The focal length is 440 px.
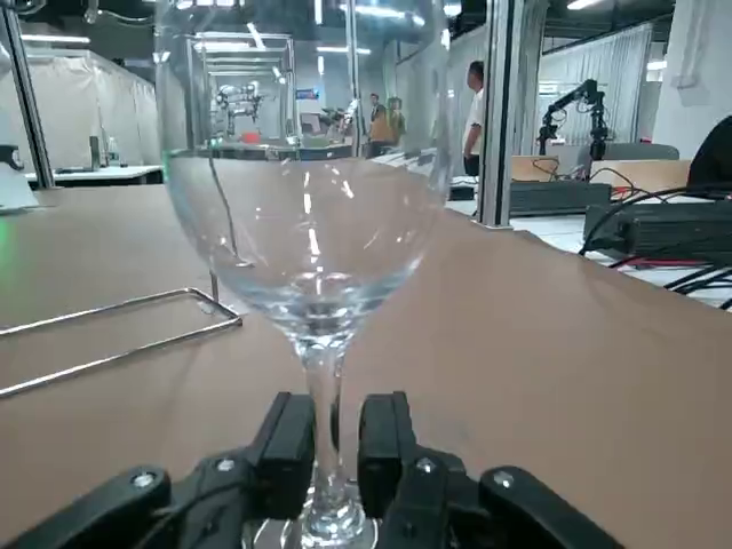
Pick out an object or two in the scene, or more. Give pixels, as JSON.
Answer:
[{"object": "clear glass goblet", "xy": [309, 229]}]

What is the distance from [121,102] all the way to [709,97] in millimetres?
5357

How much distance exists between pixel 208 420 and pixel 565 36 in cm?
609.0

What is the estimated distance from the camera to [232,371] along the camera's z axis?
29.8 centimetres

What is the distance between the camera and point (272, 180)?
10.3cm

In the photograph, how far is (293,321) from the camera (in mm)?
116

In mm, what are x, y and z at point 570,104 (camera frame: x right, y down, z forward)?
(750, -654, 1643)

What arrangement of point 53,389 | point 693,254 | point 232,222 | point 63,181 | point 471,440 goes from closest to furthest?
1. point 232,222
2. point 471,440
3. point 53,389
4. point 693,254
5. point 63,181

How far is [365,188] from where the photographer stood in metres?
0.107

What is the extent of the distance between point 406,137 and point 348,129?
1.5 centimetres

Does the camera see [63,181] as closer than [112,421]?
No

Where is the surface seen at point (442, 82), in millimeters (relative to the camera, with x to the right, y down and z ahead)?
(18, -49, 110)

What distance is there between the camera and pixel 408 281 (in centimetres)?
47.7

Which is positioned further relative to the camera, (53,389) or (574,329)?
(574,329)

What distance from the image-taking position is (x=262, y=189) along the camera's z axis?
10.4 cm

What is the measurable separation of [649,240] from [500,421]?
41.8cm

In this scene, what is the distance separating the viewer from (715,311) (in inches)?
14.86

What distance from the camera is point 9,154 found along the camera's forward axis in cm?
101.0
